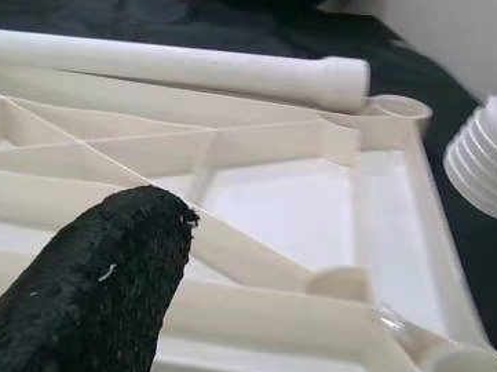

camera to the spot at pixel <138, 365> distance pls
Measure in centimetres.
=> about 8.4 cm
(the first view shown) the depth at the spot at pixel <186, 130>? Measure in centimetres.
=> about 37.8 cm
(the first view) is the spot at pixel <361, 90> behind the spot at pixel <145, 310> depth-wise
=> yes
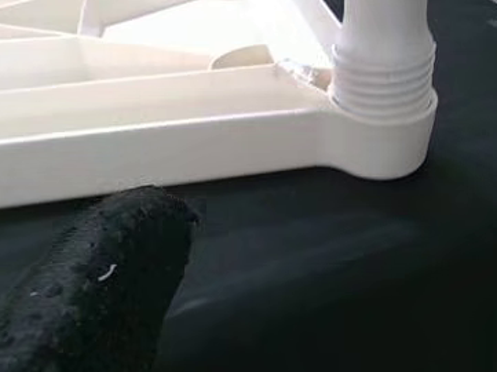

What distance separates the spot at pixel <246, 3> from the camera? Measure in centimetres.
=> about 41.8 cm
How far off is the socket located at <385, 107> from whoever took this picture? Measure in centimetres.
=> about 22.7 cm
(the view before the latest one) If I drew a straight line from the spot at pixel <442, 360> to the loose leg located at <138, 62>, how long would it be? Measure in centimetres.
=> about 31.0 cm
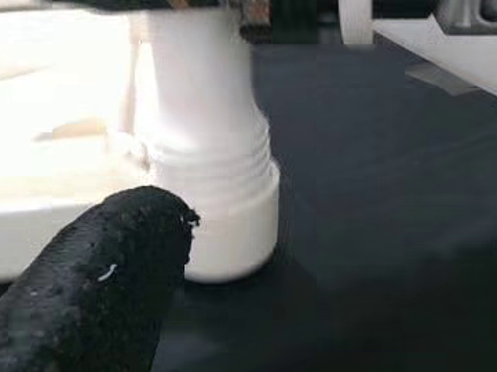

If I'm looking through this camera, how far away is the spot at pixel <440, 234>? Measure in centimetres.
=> about 27.6 cm
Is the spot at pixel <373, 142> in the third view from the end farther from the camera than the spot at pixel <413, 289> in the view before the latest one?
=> yes
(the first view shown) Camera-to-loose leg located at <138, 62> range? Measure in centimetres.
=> about 42.7 cm
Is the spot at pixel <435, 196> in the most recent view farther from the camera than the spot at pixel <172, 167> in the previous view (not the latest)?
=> yes
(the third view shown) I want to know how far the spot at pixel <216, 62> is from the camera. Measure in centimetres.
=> about 20.4 cm
